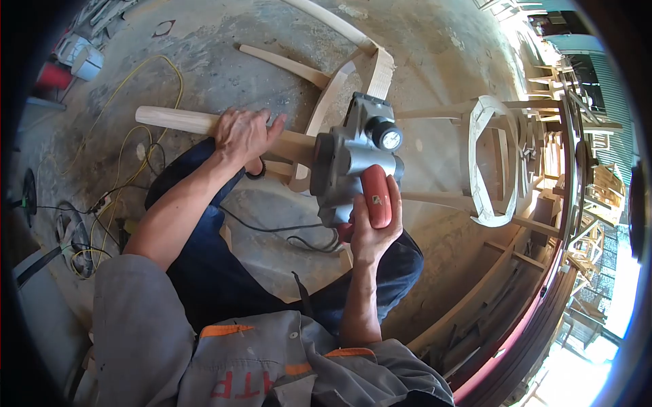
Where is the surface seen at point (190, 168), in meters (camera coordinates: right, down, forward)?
(-0.220, -0.073, 0.283)

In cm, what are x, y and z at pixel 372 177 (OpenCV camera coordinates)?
(7.1, -5.4, 31.2)

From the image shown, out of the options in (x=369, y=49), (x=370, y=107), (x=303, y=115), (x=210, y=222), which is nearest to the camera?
(x=370, y=107)

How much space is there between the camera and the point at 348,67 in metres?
0.611

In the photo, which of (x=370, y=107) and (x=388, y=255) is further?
(x=388, y=255)

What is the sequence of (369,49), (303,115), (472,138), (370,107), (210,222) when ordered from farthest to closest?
1. (303,115)
2. (472,138)
3. (369,49)
4. (210,222)
5. (370,107)

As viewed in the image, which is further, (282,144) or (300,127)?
(300,127)

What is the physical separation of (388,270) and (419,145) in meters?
0.766

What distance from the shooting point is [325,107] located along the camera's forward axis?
0.748 m

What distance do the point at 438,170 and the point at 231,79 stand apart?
1.143 m

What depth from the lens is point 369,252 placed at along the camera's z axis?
1.029ft

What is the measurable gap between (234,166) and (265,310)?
0.339 m

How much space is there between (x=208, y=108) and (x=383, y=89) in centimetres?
68.7

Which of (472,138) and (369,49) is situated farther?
(472,138)

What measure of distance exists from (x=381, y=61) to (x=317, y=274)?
0.867 meters

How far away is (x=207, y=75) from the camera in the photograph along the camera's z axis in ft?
2.013

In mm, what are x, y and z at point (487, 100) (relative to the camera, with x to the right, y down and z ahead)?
(589, -411, 503)

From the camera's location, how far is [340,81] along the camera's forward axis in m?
0.677

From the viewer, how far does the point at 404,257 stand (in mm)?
525

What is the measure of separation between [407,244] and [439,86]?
100.1cm

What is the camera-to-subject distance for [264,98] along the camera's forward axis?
0.724m

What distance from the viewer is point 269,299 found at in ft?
1.495

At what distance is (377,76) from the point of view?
347 millimetres
